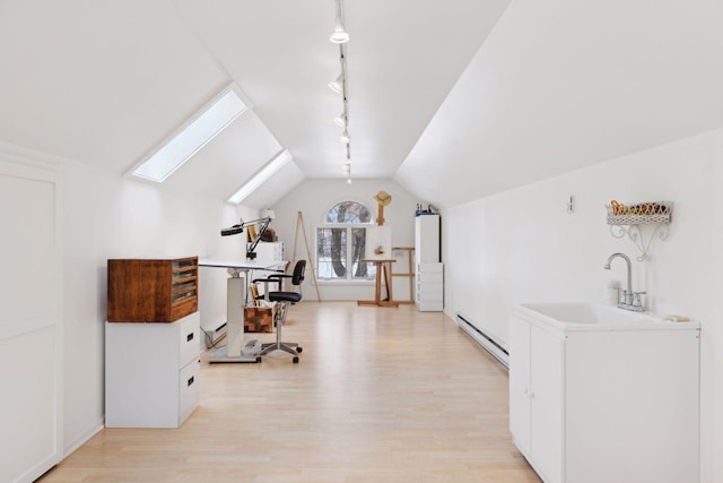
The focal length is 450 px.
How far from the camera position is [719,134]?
2.11m

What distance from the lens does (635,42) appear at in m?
1.97

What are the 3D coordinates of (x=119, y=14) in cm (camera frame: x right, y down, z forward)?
(-119, -112, 220)

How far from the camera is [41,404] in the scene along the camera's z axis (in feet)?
8.51

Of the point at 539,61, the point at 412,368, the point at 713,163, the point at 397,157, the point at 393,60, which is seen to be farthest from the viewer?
the point at 397,157

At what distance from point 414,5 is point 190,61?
5.00 ft

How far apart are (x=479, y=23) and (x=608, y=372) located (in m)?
2.01

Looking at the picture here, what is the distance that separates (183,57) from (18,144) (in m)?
1.06

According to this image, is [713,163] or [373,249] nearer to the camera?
[713,163]

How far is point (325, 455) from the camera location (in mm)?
2898

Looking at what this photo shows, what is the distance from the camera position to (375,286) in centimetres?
939

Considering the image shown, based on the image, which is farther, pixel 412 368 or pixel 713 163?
pixel 412 368

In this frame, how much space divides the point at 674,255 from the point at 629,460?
1.09 meters

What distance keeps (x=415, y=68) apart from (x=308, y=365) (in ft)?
10.5

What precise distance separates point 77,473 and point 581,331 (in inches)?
117

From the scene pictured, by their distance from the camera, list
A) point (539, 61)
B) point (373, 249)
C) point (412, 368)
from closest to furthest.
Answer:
1. point (539, 61)
2. point (412, 368)
3. point (373, 249)

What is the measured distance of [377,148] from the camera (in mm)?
6383

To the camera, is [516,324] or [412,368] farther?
[412,368]

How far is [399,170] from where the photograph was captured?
8.27 metres

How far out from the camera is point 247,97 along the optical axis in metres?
3.97

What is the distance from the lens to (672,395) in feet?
7.36

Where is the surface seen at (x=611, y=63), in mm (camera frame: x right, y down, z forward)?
(1220, -865, 2174)

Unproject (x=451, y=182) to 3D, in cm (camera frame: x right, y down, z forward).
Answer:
(128, -83, 634)
